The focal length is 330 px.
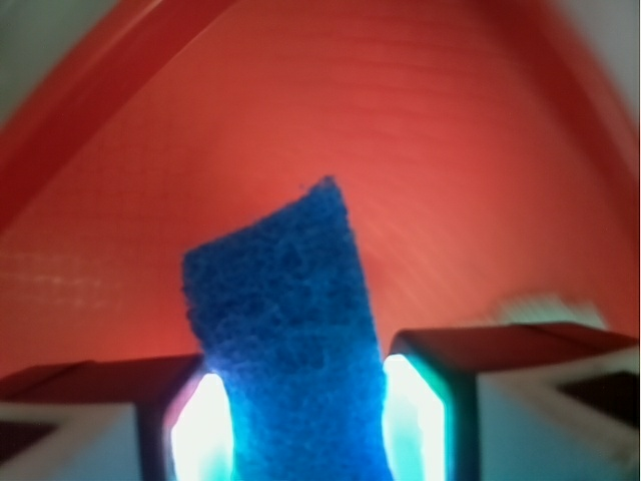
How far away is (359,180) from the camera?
120 mm

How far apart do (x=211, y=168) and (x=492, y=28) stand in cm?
11.2

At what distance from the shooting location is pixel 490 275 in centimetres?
12.4

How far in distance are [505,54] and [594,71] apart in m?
0.03

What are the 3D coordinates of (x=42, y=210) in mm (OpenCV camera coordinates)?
(-101, -13, 121)

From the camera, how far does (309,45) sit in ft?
0.37

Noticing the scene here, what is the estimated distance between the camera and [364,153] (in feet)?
0.39

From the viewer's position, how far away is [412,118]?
0.383 ft

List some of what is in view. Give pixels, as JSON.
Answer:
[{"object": "blue sponge", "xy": [285, 362]}]

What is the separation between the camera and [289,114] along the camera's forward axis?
0.12 metres

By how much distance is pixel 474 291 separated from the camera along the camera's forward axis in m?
0.12

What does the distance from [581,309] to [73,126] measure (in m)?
0.21

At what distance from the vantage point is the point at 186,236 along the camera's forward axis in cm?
12.2

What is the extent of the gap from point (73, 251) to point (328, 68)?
11.7cm

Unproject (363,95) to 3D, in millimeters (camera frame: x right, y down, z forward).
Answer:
(21, -53, 116)
